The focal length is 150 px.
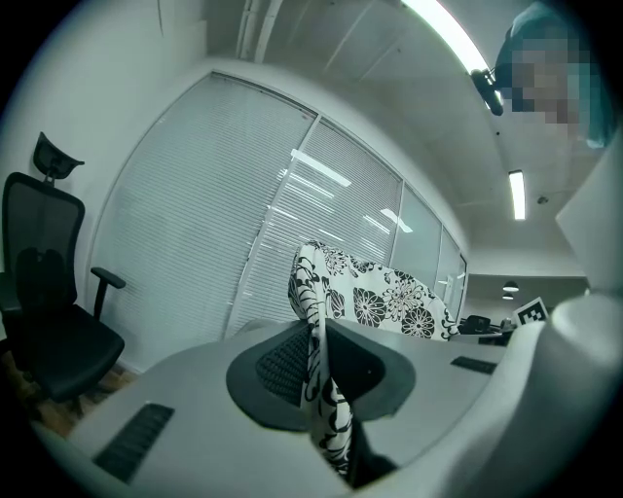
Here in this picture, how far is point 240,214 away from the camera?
16.99 inches

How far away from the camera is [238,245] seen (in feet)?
1.440

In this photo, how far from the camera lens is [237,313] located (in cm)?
45.0

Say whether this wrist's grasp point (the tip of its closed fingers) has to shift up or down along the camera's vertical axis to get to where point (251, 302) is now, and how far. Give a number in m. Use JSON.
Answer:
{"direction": "down", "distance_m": 0.134}

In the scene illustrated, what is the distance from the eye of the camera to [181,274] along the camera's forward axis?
1.274ft

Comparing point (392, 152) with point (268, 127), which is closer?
point (268, 127)

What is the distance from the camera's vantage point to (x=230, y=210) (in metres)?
0.420

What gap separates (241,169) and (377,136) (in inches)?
22.56

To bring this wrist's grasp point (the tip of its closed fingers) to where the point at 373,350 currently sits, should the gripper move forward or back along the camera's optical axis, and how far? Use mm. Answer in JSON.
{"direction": "back", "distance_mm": 52}

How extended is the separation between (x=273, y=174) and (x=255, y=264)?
299 millimetres

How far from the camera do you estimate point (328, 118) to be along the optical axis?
1.494 feet

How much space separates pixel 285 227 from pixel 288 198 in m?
0.095

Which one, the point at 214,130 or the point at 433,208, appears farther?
the point at 433,208

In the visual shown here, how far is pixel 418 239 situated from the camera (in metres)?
0.704

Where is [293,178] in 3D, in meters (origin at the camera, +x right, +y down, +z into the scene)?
(-0.065, -0.236, 0.466)

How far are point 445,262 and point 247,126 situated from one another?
1.346 m

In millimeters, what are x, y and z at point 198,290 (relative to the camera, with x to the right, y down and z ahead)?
(-382, 141, 407)

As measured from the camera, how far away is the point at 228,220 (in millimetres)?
422

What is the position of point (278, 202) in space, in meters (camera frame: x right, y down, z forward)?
(-0.111, -0.149, 0.463)

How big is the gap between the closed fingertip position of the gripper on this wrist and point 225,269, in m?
0.434

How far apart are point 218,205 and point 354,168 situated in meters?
0.512

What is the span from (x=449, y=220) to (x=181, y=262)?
1.421 m

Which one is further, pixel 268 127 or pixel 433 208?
pixel 433 208

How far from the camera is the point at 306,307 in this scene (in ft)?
0.330

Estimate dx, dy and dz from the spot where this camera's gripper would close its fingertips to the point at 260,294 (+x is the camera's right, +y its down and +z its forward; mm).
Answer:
(-189, 106, 369)
